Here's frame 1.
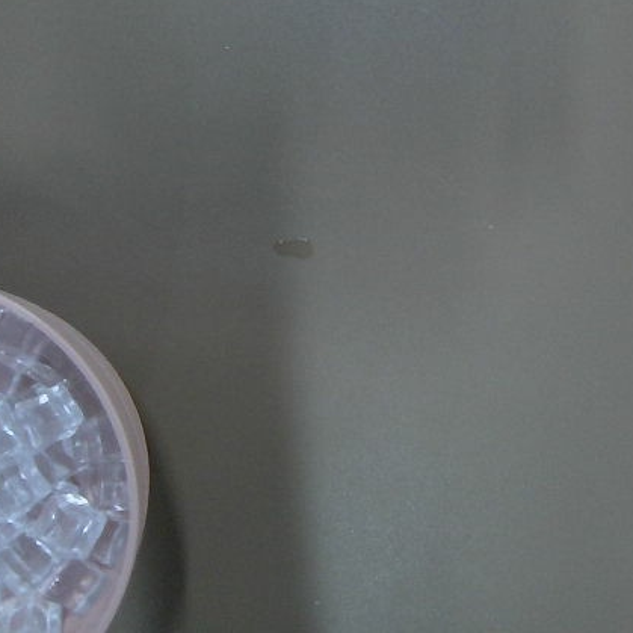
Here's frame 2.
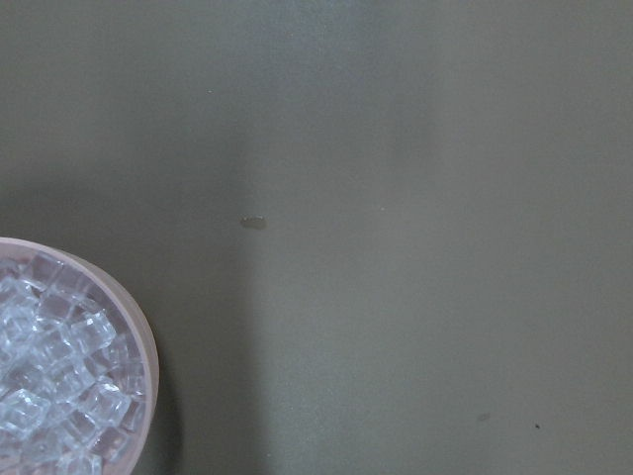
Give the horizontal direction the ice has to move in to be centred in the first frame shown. Right.
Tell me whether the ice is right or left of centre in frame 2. Left.
